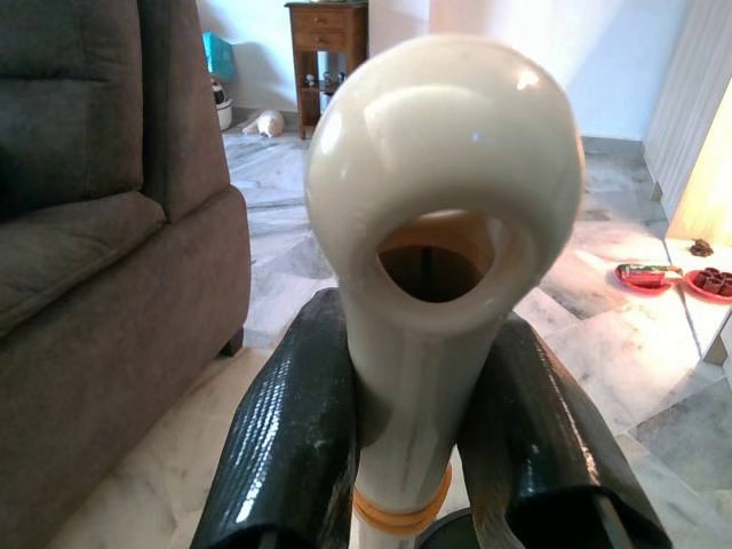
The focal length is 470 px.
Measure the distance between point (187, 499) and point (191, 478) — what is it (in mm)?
45

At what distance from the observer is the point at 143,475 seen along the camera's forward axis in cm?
97.0

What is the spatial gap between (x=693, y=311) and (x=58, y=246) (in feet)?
5.294

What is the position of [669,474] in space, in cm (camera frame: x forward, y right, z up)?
(94.6, 61.5, -41.2)

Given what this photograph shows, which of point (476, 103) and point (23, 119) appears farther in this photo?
point (23, 119)

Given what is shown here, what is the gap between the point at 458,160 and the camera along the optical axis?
6.2 cm

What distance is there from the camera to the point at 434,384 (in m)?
0.065

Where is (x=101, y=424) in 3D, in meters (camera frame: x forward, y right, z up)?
(0.795, -0.456, -0.261)

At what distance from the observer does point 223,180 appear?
3.285 ft

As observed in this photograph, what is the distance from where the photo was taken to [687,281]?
145.9 centimetres

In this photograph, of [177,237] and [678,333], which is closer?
[177,237]

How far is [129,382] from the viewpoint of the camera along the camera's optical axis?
2.732 feet

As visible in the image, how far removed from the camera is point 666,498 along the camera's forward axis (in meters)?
0.902

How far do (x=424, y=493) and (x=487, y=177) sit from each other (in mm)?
67

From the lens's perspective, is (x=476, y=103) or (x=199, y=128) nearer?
(x=476, y=103)

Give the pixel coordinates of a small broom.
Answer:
[442, 239]

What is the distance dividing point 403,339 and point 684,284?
5.710ft

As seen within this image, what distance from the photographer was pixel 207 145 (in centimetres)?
92.9
